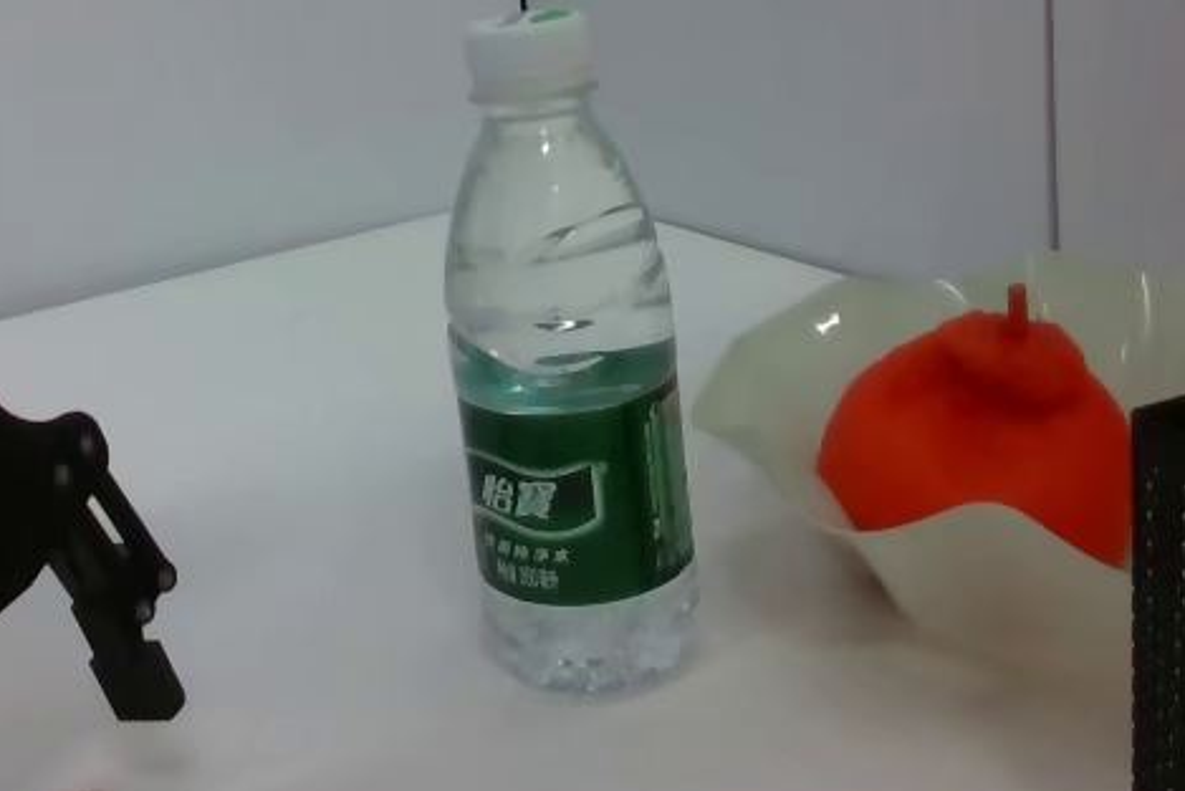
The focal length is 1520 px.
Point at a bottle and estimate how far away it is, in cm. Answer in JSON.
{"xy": [569, 403], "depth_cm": 38.8}
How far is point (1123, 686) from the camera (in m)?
0.377
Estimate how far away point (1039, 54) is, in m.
0.600
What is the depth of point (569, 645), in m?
0.408
